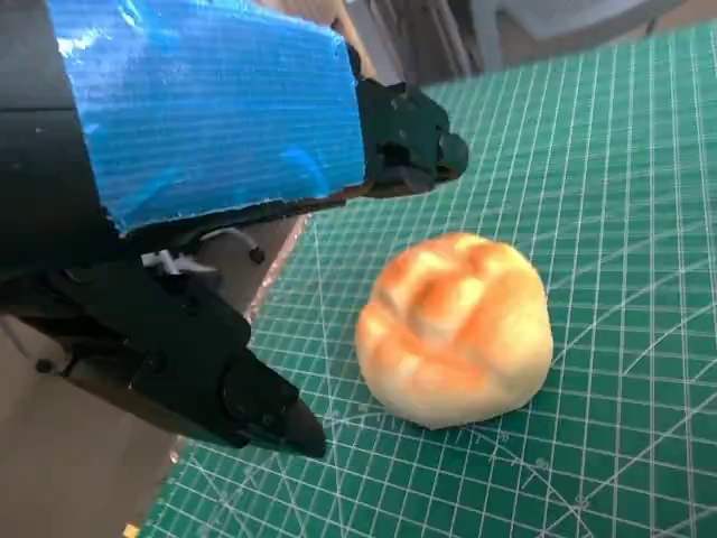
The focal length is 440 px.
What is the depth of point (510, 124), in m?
0.269
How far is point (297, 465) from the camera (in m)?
0.190
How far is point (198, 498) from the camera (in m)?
0.202
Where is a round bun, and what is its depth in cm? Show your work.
Position in the image: (456, 328)
Edges: (355, 346), (548, 313)
Apparent size = √((548 − 355)² + (346 − 313)²) = 196 px
True size ≈ 7.2 cm
Distance = focal length × true size ÷ apparent size = 440 × 7.2 ÷ 196 = 16.2 cm
